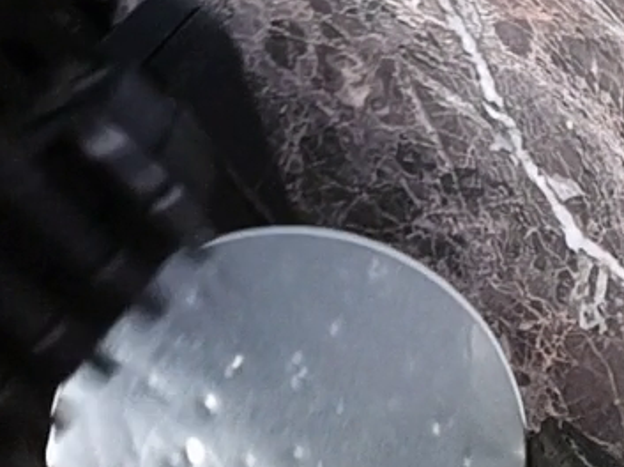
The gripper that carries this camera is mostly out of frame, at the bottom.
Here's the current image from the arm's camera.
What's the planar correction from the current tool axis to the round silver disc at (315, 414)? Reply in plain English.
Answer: The offset is 0.008m to the right and 0.008m up.
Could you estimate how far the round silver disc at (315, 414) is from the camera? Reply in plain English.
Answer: Its depth is about 0.094m.
